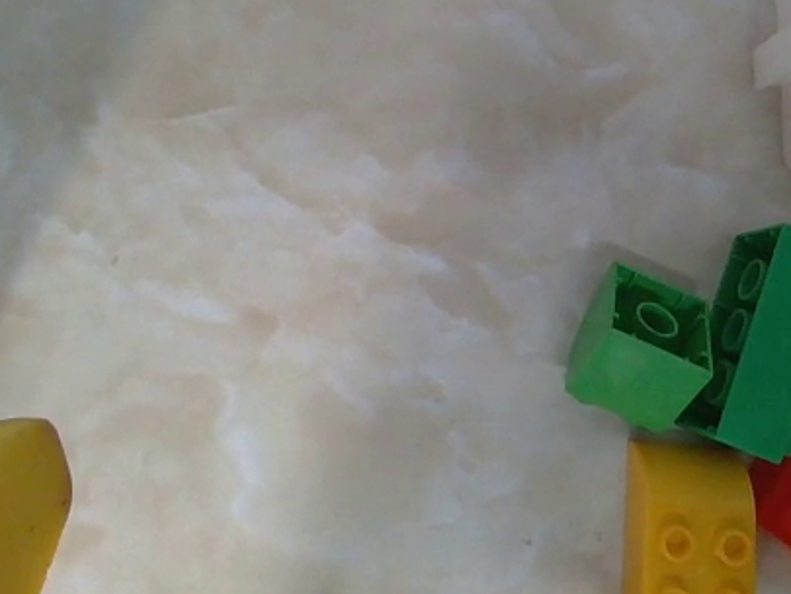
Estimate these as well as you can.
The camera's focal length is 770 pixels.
What is the camera-frame offset (left/right, up/down, forward/back) of the yellow lego seen at (692, 501) relative to the green lego seen at (639, 362)? (in cm) Use signs: + is right and up and forward.
(+1.6, -4.0, +0.3)

Check this for me: is the green lego seen at (639, 362) wider than 2.2 cm? (Y/N)
Y

